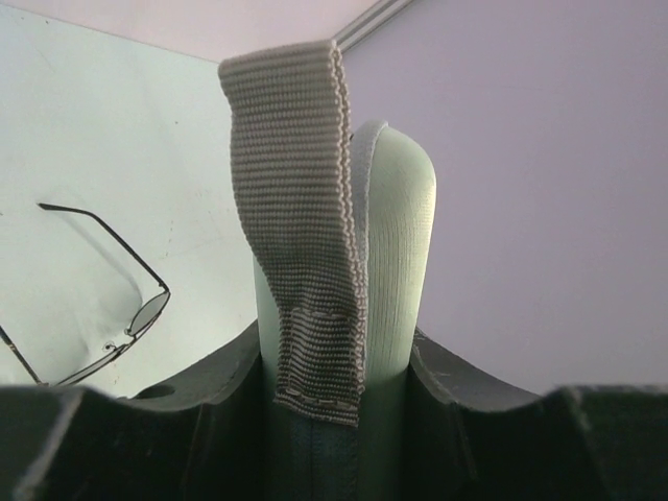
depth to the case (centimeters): 8.6
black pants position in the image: Not in frame.
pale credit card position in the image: No pale credit card visible.
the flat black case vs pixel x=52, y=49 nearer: No flat black case in this image.
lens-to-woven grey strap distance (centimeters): 7.5
